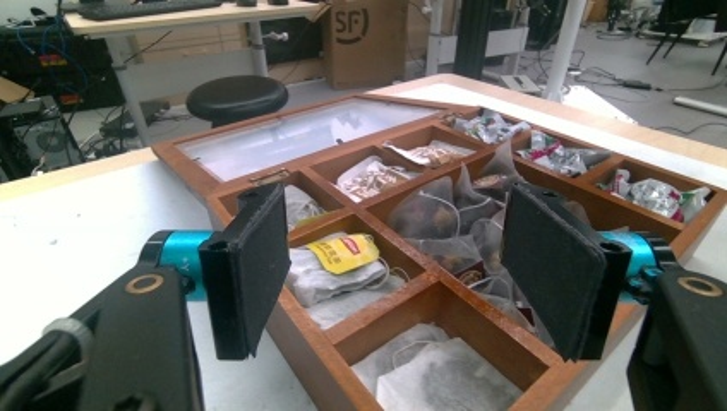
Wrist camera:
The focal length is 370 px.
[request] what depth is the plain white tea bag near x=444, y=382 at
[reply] I'd estimate 14.6 cm.
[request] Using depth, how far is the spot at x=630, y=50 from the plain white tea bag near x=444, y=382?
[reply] Straight line: 442.6 cm.
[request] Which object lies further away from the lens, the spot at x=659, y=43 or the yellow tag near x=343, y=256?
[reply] Probably the spot at x=659, y=43.
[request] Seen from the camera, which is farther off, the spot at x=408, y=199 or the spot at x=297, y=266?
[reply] It would be the spot at x=408, y=199.
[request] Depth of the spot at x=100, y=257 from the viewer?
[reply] Roughly 25.6 cm from the viewpoint.
